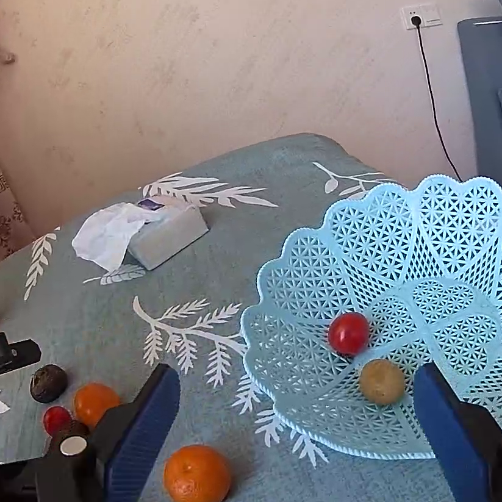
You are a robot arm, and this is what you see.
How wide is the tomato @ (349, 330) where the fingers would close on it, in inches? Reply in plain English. A gripper closing on the tomato @ (349, 330) needs an opening of about 1.1 inches.
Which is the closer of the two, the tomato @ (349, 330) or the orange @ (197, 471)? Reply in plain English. When the tomato @ (349, 330) and the orange @ (197, 471) are compared by distance to the camera, the closer is the orange.
